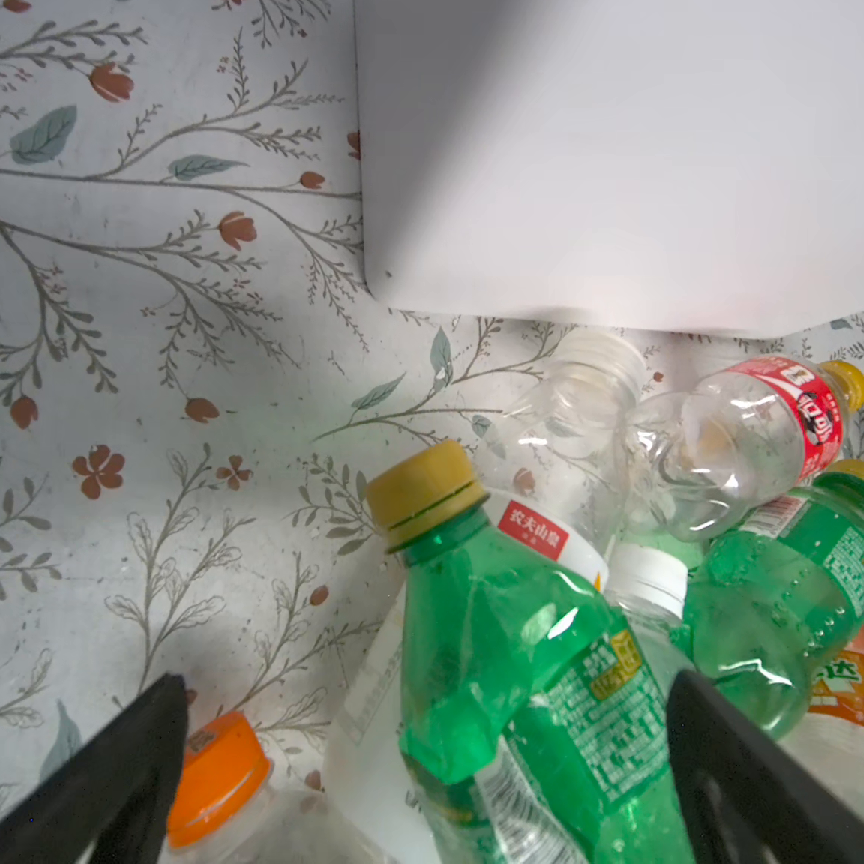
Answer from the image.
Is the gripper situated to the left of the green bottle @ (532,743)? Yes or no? yes
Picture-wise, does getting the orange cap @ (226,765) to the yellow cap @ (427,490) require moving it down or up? up
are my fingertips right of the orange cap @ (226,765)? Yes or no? yes
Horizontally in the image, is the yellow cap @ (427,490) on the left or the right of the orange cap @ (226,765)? right
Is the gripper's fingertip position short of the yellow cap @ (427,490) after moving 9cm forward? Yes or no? no
